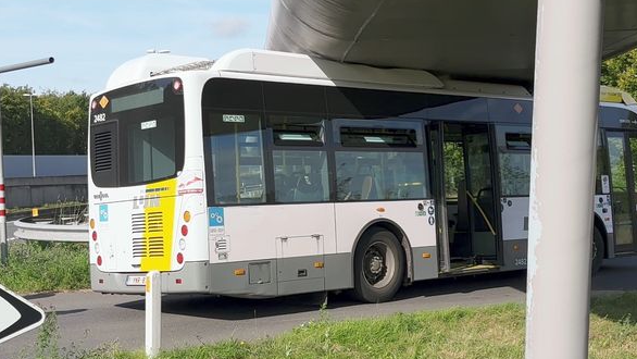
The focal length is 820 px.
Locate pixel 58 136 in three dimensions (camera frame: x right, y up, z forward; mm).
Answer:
(-23662, 3910, 75320)

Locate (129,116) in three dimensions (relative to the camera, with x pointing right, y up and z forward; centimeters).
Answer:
(-253, 84, 1110)

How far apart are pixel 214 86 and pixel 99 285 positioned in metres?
3.25

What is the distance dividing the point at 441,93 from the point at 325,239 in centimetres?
336

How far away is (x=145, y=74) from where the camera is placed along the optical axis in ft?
36.6

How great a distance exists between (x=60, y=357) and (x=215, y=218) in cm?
364

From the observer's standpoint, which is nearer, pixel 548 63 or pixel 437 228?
pixel 548 63

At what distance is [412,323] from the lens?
27.8 ft

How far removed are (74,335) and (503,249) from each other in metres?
6.95

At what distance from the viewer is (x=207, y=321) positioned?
10.6m

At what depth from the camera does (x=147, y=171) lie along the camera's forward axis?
10762mm

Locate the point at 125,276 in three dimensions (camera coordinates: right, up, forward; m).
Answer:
(-2.55, -1.28, 10.94)

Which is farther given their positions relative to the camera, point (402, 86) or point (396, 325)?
point (402, 86)

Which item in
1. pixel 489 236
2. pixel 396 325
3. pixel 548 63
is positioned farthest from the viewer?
pixel 489 236

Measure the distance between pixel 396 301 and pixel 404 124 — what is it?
263 centimetres

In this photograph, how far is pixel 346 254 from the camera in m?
11.3

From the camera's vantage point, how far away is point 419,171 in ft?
40.5

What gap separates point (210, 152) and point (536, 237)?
6.15 m

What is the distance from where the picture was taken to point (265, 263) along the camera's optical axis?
10.4 m

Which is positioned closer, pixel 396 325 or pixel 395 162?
pixel 396 325

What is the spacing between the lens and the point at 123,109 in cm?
1121

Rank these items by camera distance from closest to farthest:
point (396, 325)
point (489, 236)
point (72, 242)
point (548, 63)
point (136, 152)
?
1. point (548, 63)
2. point (396, 325)
3. point (136, 152)
4. point (489, 236)
5. point (72, 242)

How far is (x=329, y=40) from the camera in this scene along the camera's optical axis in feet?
35.0
